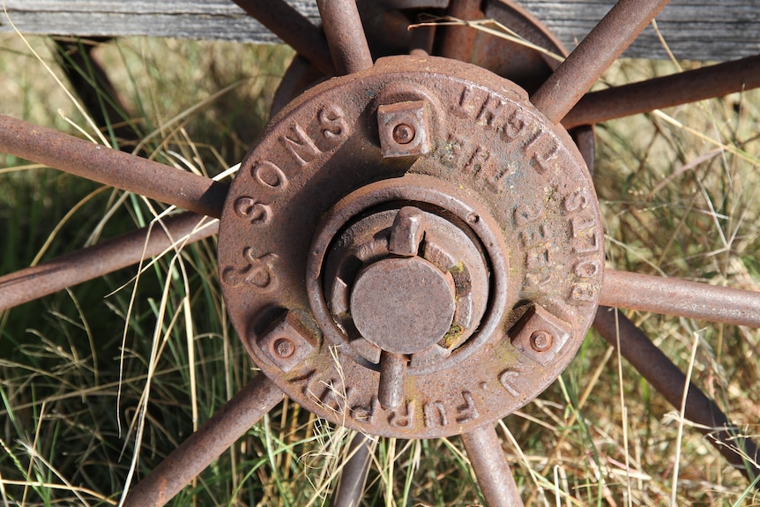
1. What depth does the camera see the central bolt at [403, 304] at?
48.5 cm.
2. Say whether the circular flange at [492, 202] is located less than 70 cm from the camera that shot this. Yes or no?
Yes.
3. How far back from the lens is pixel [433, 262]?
48.3 cm.
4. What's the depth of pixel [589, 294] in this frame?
51.3 cm.
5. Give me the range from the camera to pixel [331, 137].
49.6 cm.
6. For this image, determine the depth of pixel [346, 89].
49.0 cm.
